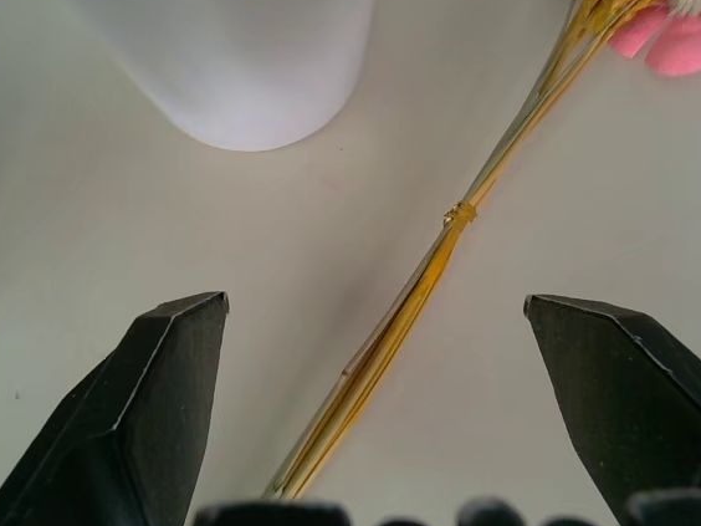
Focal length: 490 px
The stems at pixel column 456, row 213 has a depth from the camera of 15.4cm.
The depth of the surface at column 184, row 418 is 7.5cm.
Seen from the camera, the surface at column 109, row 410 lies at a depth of 5.9cm.
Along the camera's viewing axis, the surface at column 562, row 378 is 9.2cm out.
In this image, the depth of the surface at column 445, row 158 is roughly 16.6cm.
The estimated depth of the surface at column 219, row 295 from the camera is 10.3cm.
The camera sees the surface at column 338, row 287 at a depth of 15.7cm.
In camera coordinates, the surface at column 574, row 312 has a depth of 8.7cm.
